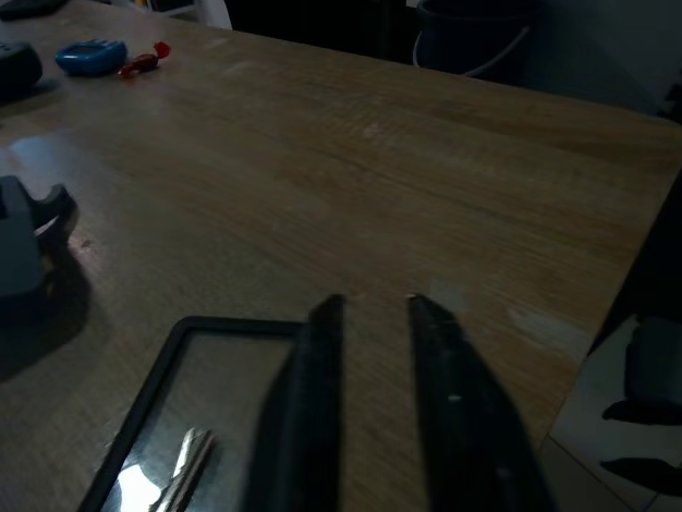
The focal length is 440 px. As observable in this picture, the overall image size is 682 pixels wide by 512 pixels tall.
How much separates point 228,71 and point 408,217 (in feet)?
1.025

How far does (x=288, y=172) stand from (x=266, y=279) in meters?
0.103

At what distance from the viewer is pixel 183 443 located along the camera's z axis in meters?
0.165

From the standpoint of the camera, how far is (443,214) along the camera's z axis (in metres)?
0.256

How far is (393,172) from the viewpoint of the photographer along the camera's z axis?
293mm

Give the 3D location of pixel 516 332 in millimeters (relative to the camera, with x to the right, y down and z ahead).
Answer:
(78, 34, 192)

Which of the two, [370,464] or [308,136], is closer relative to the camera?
[370,464]

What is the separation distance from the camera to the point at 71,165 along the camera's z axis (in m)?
0.343

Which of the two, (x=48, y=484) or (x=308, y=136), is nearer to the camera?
(x=48, y=484)

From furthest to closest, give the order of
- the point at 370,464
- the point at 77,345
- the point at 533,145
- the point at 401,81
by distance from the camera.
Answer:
the point at 401,81
the point at 533,145
the point at 77,345
the point at 370,464

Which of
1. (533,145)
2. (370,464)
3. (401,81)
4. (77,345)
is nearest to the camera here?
(370,464)

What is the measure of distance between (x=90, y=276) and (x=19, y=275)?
0.131 feet

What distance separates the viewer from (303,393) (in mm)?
75

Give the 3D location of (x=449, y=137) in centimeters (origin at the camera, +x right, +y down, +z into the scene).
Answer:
(8.0, -8.7, 32.2)

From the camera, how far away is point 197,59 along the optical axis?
0.501 metres

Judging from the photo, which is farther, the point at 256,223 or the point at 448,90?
the point at 448,90

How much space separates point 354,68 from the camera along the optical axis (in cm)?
43.6

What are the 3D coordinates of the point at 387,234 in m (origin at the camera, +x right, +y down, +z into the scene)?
(0.026, -0.012, 0.247)

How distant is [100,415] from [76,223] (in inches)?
6.06

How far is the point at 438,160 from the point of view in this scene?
0.300 metres

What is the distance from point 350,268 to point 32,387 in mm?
155

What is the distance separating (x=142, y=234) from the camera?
0.876 ft
